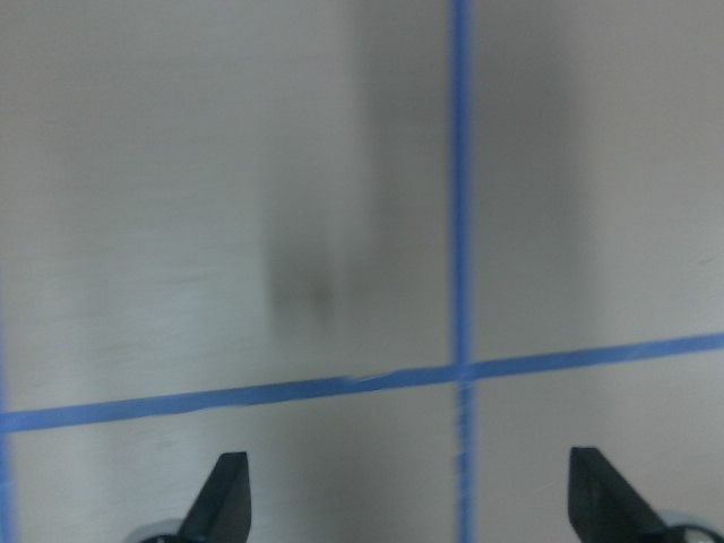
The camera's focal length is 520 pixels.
Give an estimate of the distance between the spot at (558,60) and the spot at (255,377). Measure in meters. Leave out the unit. -> 0.238
Estimate the camera's range to the spot at (61,212). Measure in meters. Leave out the unit. -> 0.257
For this image, is the spot at (199,35) less than 0.6 metres away from the camera? -> yes
i need the depth for the spot at (255,377)
Measure in meters. Leave out the unit. -> 0.278
please estimate depth for the spot at (558,60)
Measure in meters. Leave out the unit. -> 0.288
How far back from the lens is the spot at (631,448)? Measure in meters. Leave out the unit. -> 0.315
Depth reading at the spot at (598,157)? Measure in meters. Leave out the unit. -> 0.296
